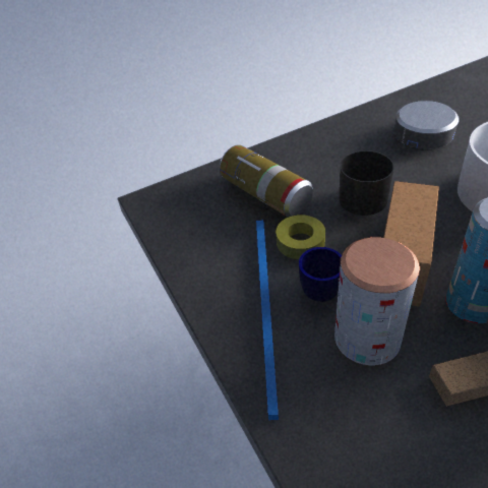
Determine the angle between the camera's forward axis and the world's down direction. Roughly 45°.
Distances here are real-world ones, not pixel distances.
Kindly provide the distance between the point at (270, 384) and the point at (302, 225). Roughly 8.9 in.
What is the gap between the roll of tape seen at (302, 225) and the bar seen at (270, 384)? Roughly 0.6 in.
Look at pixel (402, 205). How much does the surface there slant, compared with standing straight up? Roughly 90°.
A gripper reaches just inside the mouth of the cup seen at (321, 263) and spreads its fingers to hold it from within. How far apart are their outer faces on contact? Roughly 1.7 in.
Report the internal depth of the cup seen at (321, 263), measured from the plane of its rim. Roughly 1.5 in.
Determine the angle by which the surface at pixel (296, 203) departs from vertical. Roughly 0°.
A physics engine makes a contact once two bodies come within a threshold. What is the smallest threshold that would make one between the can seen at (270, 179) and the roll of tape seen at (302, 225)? Roughly 0.2 in.
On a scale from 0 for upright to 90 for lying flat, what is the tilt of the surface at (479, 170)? Roughly 0°.
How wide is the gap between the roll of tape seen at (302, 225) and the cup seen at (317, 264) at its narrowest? Roughly 0.9 in.
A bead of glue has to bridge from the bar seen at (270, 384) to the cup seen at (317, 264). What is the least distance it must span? Roughly 1.4 in.
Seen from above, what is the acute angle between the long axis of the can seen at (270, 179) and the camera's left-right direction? Roughly 47°.
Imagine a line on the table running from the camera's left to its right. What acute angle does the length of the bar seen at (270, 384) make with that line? Roughly 89°.
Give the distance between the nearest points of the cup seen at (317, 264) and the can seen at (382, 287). Roughly 1.0 in.
